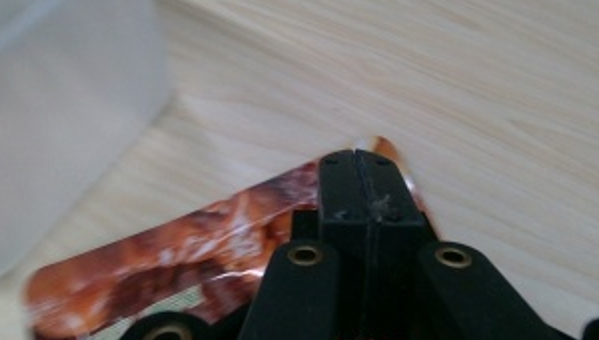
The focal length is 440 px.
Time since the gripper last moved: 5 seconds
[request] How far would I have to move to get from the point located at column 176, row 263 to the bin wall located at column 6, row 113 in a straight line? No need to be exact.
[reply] Around 0.08 meters
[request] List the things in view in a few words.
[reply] Black gripper, glossy reddish-brown item, translucent container, pale wood-grain surface
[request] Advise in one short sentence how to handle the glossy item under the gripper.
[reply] Grip it gently by an edge, as its shiny surface may be slippery.
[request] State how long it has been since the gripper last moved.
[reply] The gripper last moved 5 seconds ago.
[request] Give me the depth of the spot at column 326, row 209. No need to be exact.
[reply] Around 0.08 meters
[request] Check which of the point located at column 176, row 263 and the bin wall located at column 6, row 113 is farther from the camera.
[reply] The point located at column 176, row 263
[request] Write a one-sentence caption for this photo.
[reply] A black gripper hovers over a glossy reddish-brown item on a pale wooden surface.
